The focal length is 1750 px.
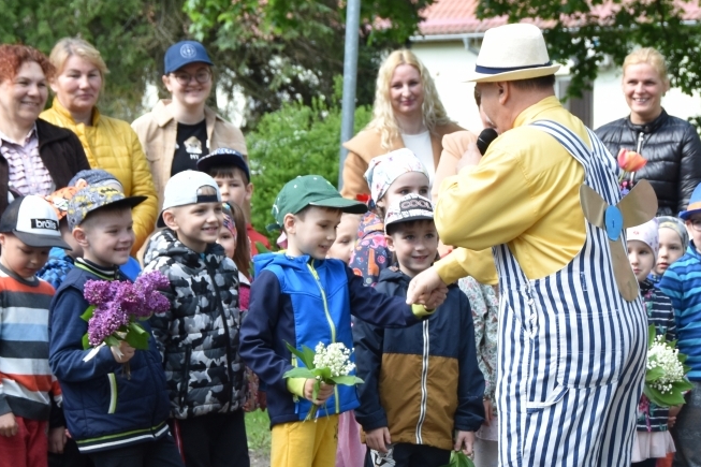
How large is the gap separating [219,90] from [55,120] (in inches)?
991

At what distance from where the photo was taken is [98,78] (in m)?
8.64

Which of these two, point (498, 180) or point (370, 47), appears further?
point (370, 47)

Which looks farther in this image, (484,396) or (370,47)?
(370,47)

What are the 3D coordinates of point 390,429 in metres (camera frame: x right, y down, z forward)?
(0.17, 0.82, 7.28)

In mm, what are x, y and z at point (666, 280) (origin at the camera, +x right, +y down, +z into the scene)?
(1551, 232, 8562)

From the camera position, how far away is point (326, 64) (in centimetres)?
3315

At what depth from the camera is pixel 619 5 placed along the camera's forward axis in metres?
20.5

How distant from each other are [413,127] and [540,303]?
321cm

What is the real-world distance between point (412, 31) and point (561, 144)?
1448 centimetres

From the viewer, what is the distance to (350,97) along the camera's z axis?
40.6 ft

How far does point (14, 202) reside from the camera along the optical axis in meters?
7.67

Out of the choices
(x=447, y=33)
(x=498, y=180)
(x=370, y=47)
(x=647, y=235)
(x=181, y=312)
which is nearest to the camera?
(x=498, y=180)

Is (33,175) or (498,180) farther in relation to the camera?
(33,175)

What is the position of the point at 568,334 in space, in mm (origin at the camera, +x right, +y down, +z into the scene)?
(771, 357, 6163)

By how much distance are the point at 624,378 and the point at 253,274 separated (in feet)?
6.31

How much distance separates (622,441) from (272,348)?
4.98 feet

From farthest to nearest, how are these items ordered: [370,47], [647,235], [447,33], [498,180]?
[447,33], [370,47], [647,235], [498,180]

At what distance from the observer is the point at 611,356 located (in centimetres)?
617

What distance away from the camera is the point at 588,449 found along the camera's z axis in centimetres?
620

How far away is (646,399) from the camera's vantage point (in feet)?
26.8

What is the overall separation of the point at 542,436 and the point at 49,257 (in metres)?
2.53

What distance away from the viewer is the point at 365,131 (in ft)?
30.4
